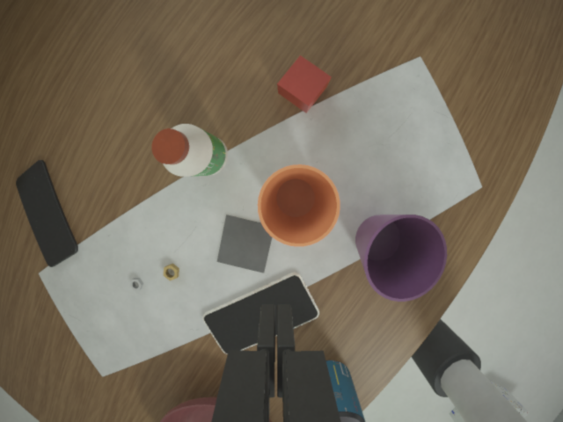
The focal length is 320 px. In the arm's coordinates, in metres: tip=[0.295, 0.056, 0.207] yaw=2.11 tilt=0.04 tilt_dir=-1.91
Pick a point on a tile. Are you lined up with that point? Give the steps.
Tile: at (244, 244)
Going straight down, the gripper lands at: (282, 234)
Gap right in the image: about -0.048 m
Gap up in the image: about -0.013 m
Image right, in the arm's axes = (cos(yaw), sin(yaw)) = (cos(2.11), sin(2.11)) = (-0.513, 0.858)
Image up, in the arm's axes = (-sin(yaw), cos(yaw)) = (-0.858, -0.513)
Move = gap right * image right + gap up * image up = -0.048 * (-0.513, 0.858) + (-0.013) * (-0.858, -0.513) = (0.036, -0.035) m
Goal = tip + move = (0.295, 0.056) + (0.036, -0.035) = (0.331, 0.021) m
Length of the move = sqrt(0.036^2 + (-0.035)^2) = 0.050 m
Lined up (within 0.02 m)? 0.050 >= 0.02, so no
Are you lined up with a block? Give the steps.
Block: at (303, 83)
Going straight down, the gripper lands at: (282, 234)
Gap right in the image: about 0.021 m
Gap up in the image: about 0.177 m
Image right, in the arm's axes = (cos(yaw), sin(yaw)) = (cos(2.11), sin(2.11)) = (-0.513, 0.858)
Image up, in the arm's axes = (-sin(yaw), cos(yaw)) = (-0.858, -0.513)
Move = gap right * image right + gap up * image up = 0.021 * (-0.513, 0.858) + 0.177 * (-0.858, -0.513) = (-0.163, -0.073) m
Goal = tip + move = (0.295, 0.056) + (-0.163, -0.073) = (0.132, -0.017) m
Length of the move = sqrt((-0.163)^2 + (-0.073)^2) = 0.179 m
Lined up (within 0.02 m)? 0.179 >= 0.02, so no
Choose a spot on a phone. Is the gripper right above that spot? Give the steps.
Phone: at (244, 312)
Going straight down, the gripper lands at: (282, 234)
Gap right in the image: about -0.048 m
Gap up in the image: about -0.103 m
Image right, in the arm's axes = (cos(yaw), sin(yaw)) = (cos(2.11), sin(2.11)) = (-0.513, 0.858)
Image up, in the arm's axes = (-sin(yaw), cos(yaw)) = (-0.858, -0.513)
Move = gap right * image right + gap up * image up = -0.048 * (-0.513, 0.858) + (-0.103) * (-0.858, -0.513) = (0.113, 0.012) m
Goal = tip + move = (0.295, 0.056) + (0.113, 0.012) = (0.408, 0.068) m
Length of the move = sqrt(0.113^2 + 0.012^2) = 0.114 m
Lined up (within 0.02 m)? 0.114 >= 0.02, so no
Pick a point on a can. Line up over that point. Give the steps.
Can: at (345, 392)
Going straight down, the gripper lands at: (282, 234)
Gap right in the image: about 0.079 m
Gap up in the image: about -0.183 m
Image right, in the arm's axes = (cos(yaw), sin(yaw)) = (cos(2.11), sin(2.11)) = (-0.513, 0.858)
Image up, in the arm's axes = (-sin(yaw), cos(yaw)) = (-0.858, -0.513)
Move = gap right * image right + gap up * image up = 0.079 * (-0.513, 0.858) + (-0.183) * (-0.858, -0.513) = (0.116, 0.162) m
Goal = tip + move = (0.295, 0.056) + (0.116, 0.162) = (0.411, 0.218) m
Length of the move = sqrt(0.116^2 + 0.162^2) = 0.199 m
Lined up to begin with (within 0.02 m)? 0.199 >= 0.02, so no
